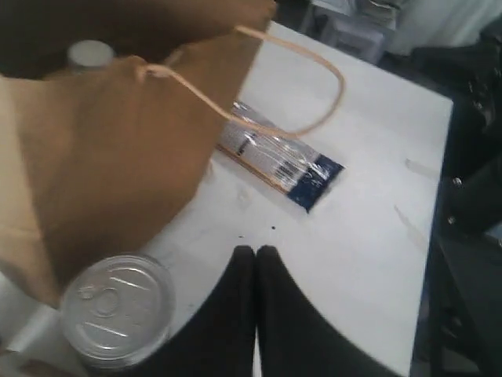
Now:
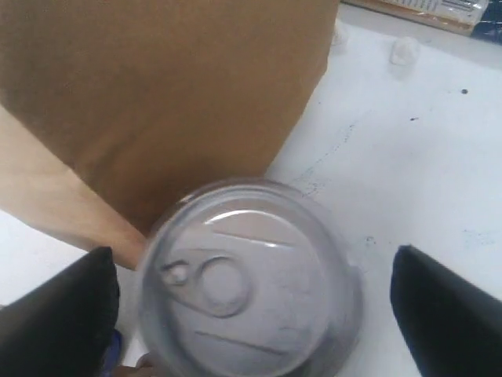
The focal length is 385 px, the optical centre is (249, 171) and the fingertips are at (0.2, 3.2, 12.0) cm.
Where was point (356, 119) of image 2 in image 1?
[208, 228]
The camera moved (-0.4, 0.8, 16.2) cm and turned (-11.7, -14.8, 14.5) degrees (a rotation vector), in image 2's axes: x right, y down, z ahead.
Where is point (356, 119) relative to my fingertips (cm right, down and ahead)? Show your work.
In image 1: (208, 228)
Lens distortion: small
Without the rotation = (208, 228) rotated by (11.7, 14.8, -14.5) degrees = (313, 145)
Disparity in x = 313 - 356 = -43 px
Pixels from centre = 313 - 249 = 64 px
Depth = (focal length · move right - pixels from centre · move ahead) / disparity = (385 · (-0.4) - 64 · 16.2) / (-43) = (-154 - 1036.8) / (-43) = -1190.8 / (-43) = 27.7 cm
Right of the camera = (x - centre x) · depth / focal length = (356 - 249) · 27.7 / 385 = 7.7 cm
Down from the camera = (y - centre y) · depth / focal length = (119 - 171) · 27.7 / 385 = -3.7 cm
Offset = (right, down, depth) - fingertips = (7.7, -3.7, 27.7) - (0.2, 3.2, 12.0) = (7.5, -6.9, 15.7) cm
Between the fingers? no
